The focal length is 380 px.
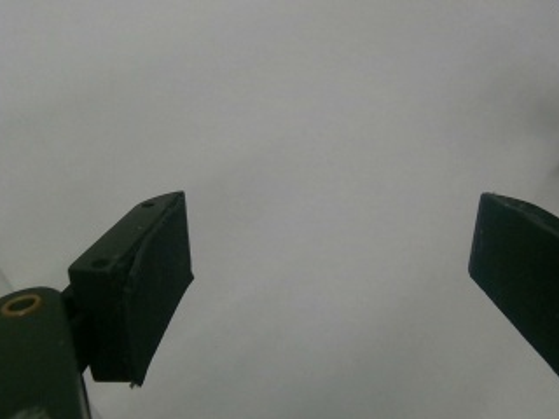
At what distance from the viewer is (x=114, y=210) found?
7.96 inches

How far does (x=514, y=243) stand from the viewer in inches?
3.42

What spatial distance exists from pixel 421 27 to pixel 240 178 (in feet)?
0.765

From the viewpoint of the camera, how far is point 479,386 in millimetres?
212

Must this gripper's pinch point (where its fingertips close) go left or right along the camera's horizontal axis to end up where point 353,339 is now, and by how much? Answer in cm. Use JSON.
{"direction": "right", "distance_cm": 2.7}

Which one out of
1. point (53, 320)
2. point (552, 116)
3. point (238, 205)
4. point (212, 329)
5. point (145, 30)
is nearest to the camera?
point (53, 320)

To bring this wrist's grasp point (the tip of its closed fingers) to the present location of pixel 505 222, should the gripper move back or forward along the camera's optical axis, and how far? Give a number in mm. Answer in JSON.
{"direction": "back", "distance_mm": 21}

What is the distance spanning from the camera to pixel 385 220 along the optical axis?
0.790 feet

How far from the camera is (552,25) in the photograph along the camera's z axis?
391mm

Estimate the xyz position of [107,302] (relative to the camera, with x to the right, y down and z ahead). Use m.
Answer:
(-0.031, 0.017, 0.069)

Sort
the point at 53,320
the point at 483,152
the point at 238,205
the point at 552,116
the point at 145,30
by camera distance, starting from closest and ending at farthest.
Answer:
the point at 53,320, the point at 238,205, the point at 145,30, the point at 483,152, the point at 552,116

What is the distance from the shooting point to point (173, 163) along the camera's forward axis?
22.1 centimetres

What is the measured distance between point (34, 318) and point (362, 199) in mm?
204

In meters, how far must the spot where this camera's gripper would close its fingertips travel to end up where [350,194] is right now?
0.135

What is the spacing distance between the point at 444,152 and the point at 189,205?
0.190 meters

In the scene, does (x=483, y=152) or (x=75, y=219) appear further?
(x=483, y=152)

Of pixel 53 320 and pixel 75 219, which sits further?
pixel 75 219

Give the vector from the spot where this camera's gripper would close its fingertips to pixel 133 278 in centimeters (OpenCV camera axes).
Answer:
(-4.1, 1.1, -3.9)

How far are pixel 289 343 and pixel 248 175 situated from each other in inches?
3.88

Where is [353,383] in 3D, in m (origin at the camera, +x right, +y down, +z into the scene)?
(0.039, 0.091, 0.197)

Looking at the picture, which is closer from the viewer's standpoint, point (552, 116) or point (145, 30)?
point (145, 30)

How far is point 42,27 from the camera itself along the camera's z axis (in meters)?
0.235

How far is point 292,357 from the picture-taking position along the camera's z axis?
0.638ft

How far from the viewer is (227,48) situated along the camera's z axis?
0.870 ft

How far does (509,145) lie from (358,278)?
186mm

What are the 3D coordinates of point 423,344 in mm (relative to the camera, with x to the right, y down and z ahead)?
(83, 78, 214)
